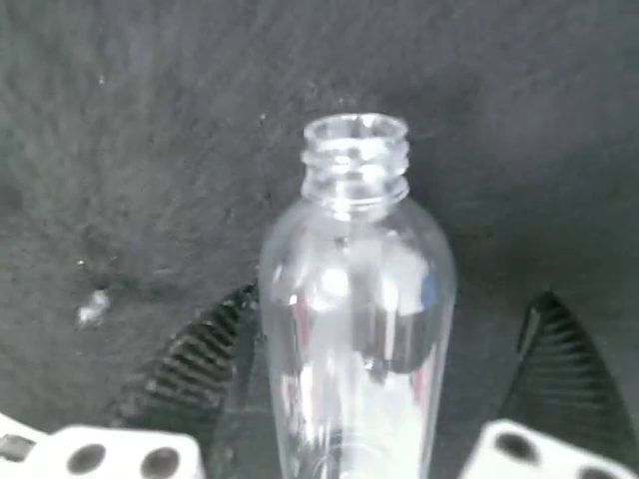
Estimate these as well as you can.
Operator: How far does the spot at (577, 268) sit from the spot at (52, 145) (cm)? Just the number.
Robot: 14
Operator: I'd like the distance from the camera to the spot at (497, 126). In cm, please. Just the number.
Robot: 10
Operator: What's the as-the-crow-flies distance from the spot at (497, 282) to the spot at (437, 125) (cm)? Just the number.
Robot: 5
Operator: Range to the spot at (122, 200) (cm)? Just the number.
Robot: 12
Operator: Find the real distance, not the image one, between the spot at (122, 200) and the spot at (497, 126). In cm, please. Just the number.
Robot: 9
